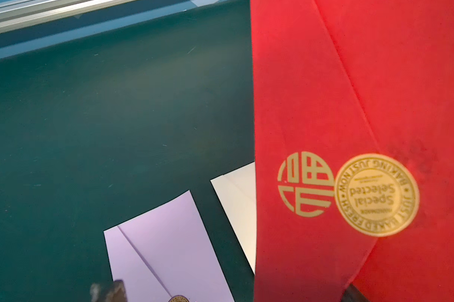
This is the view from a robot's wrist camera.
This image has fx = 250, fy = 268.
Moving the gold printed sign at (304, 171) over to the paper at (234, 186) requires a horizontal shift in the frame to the left.
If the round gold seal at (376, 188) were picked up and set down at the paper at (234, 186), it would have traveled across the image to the left.
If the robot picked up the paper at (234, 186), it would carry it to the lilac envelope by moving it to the left in the frame.
